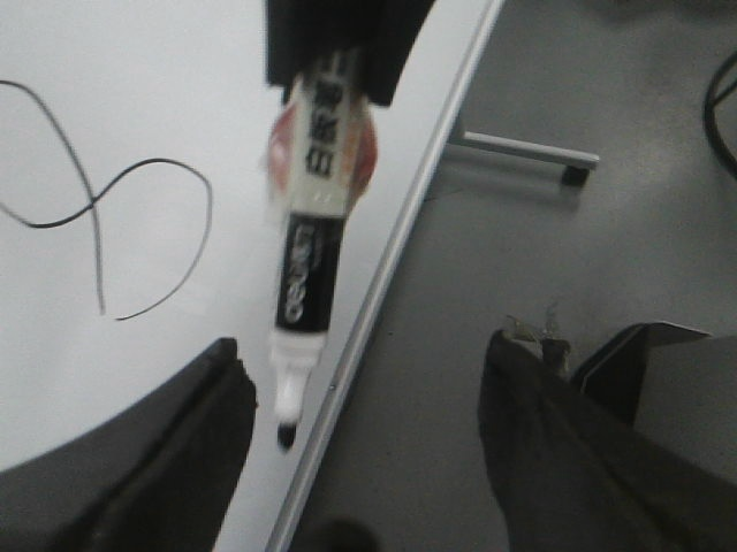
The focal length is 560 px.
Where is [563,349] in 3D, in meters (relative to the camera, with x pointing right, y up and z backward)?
(0.377, -0.191, -1.101)

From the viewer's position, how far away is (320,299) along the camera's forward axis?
13.8 cm

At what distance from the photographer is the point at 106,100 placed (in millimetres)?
315

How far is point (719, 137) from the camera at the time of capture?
1.345 metres

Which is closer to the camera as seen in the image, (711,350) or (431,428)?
(711,350)

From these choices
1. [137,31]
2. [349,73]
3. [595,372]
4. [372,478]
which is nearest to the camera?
[349,73]

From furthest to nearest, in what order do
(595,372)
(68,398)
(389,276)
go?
(595,372) → (389,276) → (68,398)

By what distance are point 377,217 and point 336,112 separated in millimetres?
324

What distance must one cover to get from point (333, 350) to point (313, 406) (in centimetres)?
4.3

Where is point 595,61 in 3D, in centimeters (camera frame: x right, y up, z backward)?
(59.9, 50.1, -150.5)

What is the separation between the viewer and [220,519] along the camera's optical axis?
100mm

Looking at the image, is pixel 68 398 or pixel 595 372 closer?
pixel 68 398

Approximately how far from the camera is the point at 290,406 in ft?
0.467

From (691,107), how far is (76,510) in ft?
5.292

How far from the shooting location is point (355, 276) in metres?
0.438

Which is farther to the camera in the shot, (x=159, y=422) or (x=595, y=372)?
(x=595, y=372)

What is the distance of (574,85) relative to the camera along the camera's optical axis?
1.481 meters

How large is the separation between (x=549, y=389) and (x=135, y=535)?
0.220 ft

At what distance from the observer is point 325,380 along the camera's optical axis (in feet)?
1.369

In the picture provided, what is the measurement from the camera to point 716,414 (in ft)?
2.058

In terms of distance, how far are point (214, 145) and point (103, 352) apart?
0.139m

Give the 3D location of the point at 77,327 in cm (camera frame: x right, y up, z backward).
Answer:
(-15.6, -4.1, -30.4)
